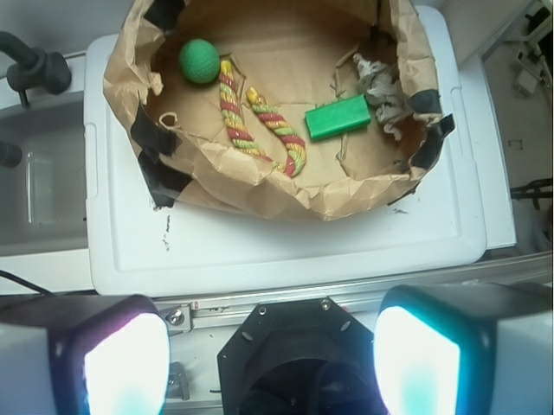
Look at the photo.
How far back from the lens is point (363, 312)? -> Close to 26.2 cm.
How far back from the lens is point (175, 106)? -> Close to 26.2 cm.
How far back from the lens is point (380, 289)? -> Close to 26.3 cm.
How far back from the lens is point (196, 143)? -> Close to 16.1 cm.
